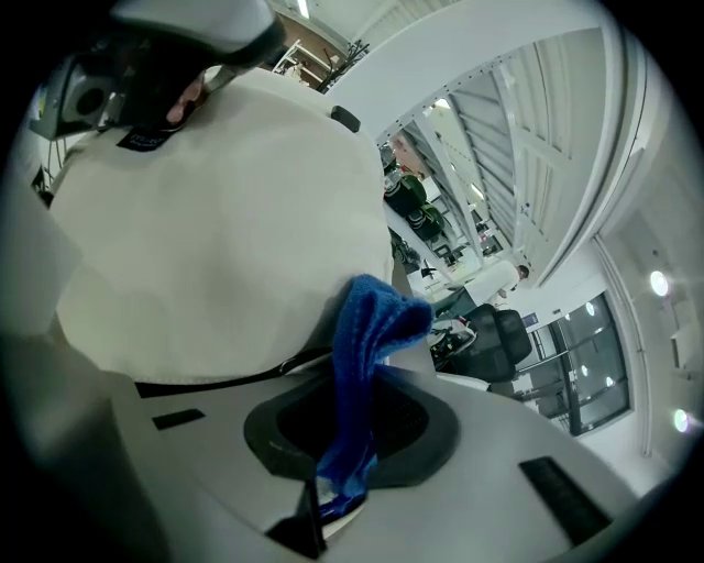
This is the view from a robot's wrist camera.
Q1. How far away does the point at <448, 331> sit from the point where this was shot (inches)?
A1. It's about 32.1 inches away.

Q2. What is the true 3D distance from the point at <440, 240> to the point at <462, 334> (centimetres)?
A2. Best guess: 90.2 centimetres.

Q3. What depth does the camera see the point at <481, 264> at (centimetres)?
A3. It's 168.7 centimetres away.

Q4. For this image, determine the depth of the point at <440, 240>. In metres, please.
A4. 1.391 metres, roughly.

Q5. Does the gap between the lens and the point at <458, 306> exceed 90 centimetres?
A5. Yes

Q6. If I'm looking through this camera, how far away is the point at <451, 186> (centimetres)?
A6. The camera is 75.4 centimetres from the point at <451, 186>.

